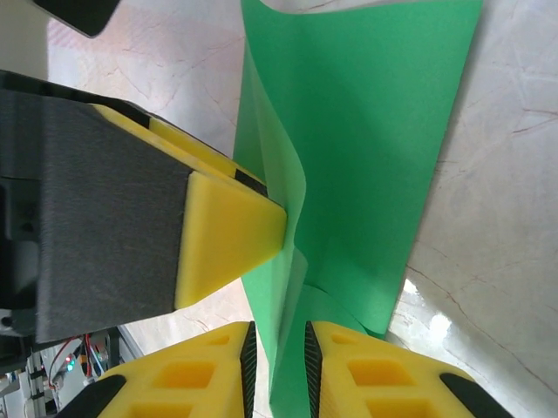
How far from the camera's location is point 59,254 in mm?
76

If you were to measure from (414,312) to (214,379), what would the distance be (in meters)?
0.067

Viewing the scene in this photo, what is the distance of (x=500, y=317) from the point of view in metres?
0.086

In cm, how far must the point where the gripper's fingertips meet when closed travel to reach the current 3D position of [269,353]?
6.4

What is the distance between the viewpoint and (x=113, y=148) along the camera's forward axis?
0.074m

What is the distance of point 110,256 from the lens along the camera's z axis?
78 millimetres

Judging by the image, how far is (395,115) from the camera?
10.0 cm

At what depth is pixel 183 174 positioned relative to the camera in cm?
7.9

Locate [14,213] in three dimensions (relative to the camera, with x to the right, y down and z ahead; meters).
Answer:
(-0.062, 0.001, 0.081)

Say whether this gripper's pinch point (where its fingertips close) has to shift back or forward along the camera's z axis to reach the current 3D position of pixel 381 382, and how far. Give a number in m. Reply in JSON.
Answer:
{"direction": "back", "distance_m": 0.021}

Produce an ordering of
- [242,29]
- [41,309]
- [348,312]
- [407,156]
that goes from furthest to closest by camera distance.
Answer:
1. [242,29]
2. [348,312]
3. [407,156]
4. [41,309]

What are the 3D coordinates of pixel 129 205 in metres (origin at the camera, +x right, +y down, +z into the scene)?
(-0.033, -0.001, 0.077)

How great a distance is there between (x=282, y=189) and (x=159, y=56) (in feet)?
0.455

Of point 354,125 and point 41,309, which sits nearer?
point 41,309

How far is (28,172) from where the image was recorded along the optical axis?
7.7 cm

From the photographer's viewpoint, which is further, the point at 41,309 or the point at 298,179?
the point at 298,179

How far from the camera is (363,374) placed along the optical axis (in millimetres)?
72

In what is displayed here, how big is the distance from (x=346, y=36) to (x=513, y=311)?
0.092 meters

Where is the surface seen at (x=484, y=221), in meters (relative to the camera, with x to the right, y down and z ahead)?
(0.053, 0.003, 0.086)

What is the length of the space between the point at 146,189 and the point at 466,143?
80 millimetres

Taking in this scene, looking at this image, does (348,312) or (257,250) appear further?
(348,312)

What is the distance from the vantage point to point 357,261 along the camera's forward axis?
4.55 inches

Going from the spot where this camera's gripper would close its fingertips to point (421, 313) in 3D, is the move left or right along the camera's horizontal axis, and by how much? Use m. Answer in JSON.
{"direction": "right", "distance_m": 0.043}

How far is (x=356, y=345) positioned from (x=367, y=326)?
0.046m

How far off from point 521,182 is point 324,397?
0.216ft

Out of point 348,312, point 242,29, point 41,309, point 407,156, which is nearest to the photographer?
point 41,309

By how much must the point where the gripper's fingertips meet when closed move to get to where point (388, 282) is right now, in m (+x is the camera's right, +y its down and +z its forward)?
(0.035, -0.012, 0.016)
